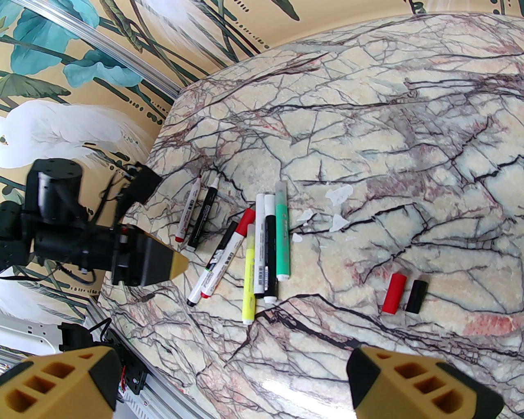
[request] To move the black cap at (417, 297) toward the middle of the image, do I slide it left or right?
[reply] Left.
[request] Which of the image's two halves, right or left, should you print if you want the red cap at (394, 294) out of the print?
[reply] Left.
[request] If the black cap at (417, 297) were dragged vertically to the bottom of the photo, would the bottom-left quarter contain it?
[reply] No.
